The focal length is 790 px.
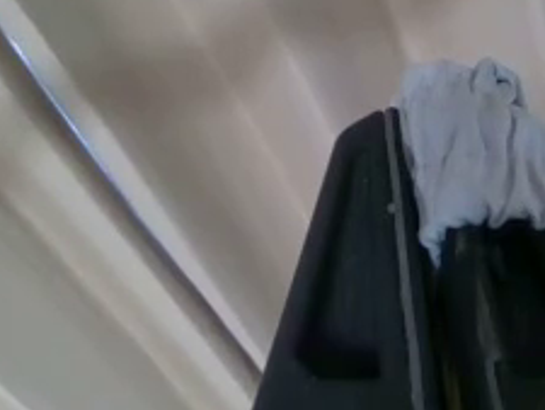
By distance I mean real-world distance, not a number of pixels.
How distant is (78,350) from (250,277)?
0.217 m

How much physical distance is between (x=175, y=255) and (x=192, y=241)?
1.14 inches

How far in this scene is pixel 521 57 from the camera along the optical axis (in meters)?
0.660

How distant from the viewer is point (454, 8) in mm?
640

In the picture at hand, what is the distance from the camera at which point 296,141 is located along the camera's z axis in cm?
70.4

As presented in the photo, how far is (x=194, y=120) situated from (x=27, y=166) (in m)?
0.148

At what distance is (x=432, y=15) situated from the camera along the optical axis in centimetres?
65.1

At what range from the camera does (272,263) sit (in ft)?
2.646

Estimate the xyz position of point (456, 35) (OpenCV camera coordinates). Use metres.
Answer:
(0.159, -0.146, 0.660)

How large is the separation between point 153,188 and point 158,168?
0.057ft

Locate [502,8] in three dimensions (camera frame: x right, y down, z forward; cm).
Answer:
(19.0, -16.2, 62.6)

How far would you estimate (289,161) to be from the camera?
2.386 feet

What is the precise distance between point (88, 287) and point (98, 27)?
0.322m

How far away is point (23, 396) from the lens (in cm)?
86.4

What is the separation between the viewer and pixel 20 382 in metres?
0.856

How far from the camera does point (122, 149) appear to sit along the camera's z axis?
65.8cm

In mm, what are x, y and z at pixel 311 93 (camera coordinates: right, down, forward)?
(34, -93, 653)

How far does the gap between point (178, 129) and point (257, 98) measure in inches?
2.88
